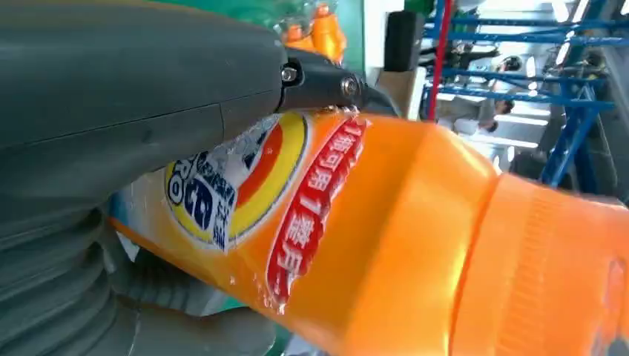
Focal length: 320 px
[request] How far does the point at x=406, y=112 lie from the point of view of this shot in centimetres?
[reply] The distance between the lens and the point at x=406, y=112 is 102.1cm.
